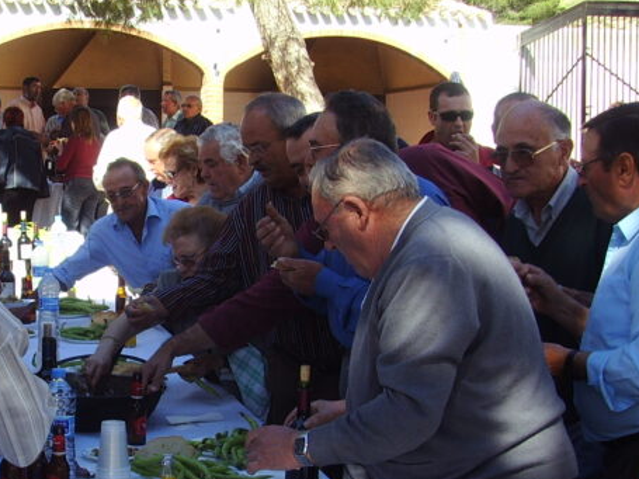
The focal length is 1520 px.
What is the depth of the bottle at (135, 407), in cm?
399.5
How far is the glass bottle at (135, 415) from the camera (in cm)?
399.5
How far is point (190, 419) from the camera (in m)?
4.308
